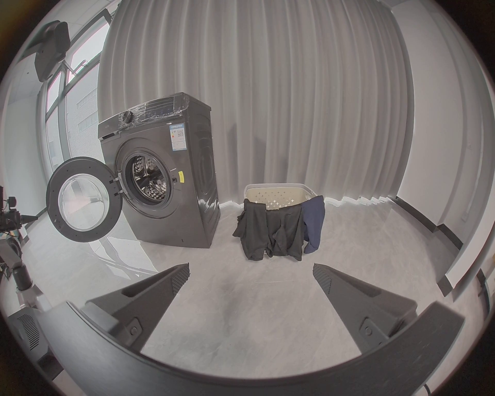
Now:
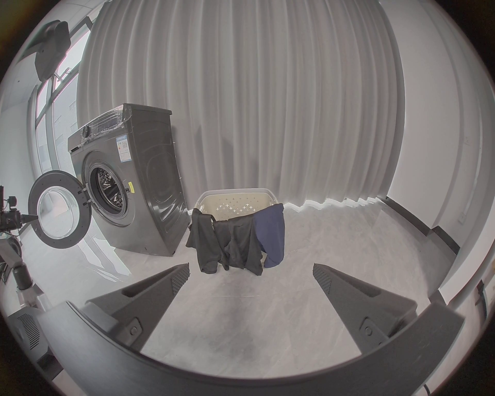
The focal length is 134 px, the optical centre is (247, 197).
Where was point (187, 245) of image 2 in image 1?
[234, 234]
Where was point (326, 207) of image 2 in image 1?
[343, 204]
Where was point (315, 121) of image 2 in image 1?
[339, 125]
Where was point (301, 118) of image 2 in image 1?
[326, 122]
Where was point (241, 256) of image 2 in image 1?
[286, 243]
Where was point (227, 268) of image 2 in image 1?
[270, 256]
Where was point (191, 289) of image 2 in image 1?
[235, 278]
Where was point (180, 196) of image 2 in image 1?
[215, 190]
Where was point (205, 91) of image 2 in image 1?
[241, 91]
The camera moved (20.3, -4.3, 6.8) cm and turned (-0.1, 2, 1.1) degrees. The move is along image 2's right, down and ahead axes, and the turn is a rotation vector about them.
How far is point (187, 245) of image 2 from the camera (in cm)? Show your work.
Match in image 1: (234, 234)
Lens distortion: too large to triangulate
Estimated depth ≈ 59.0 cm
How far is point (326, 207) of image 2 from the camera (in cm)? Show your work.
Match in image 1: (343, 204)
Lens distortion: too large to triangulate
Estimated depth ≈ 119.6 cm
